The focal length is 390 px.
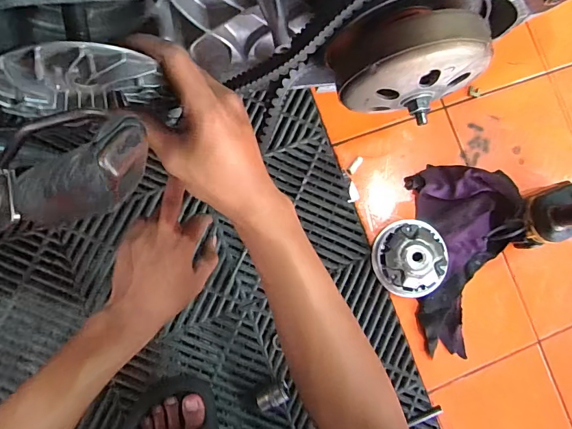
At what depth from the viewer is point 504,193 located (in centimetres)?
55.7

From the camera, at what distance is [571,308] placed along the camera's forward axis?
605 millimetres

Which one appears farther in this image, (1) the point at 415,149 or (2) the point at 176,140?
(1) the point at 415,149

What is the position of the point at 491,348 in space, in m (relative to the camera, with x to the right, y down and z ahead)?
(0.334, 0.218, 0.610)

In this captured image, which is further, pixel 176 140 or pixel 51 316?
pixel 51 316

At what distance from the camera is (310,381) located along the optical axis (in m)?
0.334

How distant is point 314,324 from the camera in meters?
0.325

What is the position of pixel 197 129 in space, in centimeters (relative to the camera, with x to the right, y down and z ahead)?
(-6.1, -5.9, 28.0)

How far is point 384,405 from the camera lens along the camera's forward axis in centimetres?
32.7

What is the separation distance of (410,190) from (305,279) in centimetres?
34.5

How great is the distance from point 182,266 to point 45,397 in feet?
0.504

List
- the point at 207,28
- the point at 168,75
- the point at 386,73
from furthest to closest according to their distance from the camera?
the point at 207,28 → the point at 386,73 → the point at 168,75

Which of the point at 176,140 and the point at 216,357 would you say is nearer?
the point at 176,140

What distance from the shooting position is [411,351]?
57.4 centimetres

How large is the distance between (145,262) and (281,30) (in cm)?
25.5

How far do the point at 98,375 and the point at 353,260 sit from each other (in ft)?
1.151

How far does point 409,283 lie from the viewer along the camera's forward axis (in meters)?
0.543

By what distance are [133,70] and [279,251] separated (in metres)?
0.166

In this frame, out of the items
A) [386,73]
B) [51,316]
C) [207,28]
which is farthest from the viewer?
[51,316]

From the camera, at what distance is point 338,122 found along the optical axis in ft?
2.261

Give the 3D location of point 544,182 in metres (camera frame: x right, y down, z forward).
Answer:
(0.433, -0.053, 0.622)

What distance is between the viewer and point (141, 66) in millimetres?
268

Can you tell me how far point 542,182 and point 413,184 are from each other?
0.233 m
